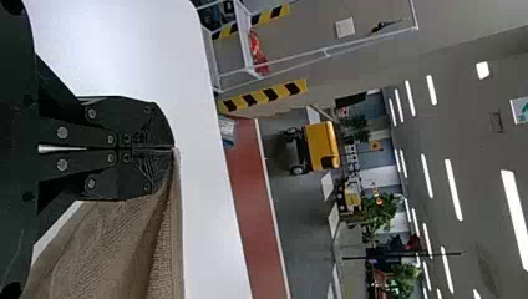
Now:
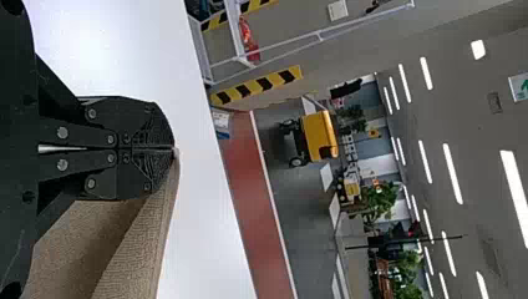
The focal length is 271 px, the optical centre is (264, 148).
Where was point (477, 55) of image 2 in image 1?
[481, 75]
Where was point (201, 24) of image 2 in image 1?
[212, 33]
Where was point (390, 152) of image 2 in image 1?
[392, 164]
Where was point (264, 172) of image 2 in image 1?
[266, 180]
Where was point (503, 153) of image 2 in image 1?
[504, 173]
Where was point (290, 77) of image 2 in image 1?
[296, 90]
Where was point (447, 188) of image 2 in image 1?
[448, 204]
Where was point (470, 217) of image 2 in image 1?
[469, 234]
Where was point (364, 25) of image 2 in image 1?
[369, 45]
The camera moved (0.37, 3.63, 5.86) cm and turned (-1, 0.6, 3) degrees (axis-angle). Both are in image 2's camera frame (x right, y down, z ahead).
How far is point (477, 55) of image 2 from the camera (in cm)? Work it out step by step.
Same point in image 1: (481, 75)
Lens distortion: small
With the camera's turn undone = (481, 75) rotated by (1, -0.6, -3) degrees = (473, 59)
Parallax in x = 473 - 477 = -4 px, too small to triangulate
Estimated depth ~ 325.9 cm
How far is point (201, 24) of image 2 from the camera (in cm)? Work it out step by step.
Same point in image 1: (212, 33)
Lens distortion: small
With the camera's turn undone = (212, 33) rotated by (1, -0.6, -3) degrees = (203, 30)
Parallax in y = 30 - 24 = 6 px, too small to triangulate
Estimated depth ~ 227.2 cm
